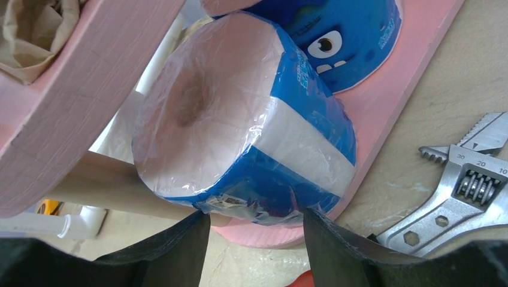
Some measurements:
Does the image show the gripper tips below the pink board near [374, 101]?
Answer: yes
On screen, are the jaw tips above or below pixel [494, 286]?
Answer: above
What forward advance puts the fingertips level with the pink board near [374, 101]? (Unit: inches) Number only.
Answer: 3.0
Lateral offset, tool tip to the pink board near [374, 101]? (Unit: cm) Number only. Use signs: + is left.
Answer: -8.8
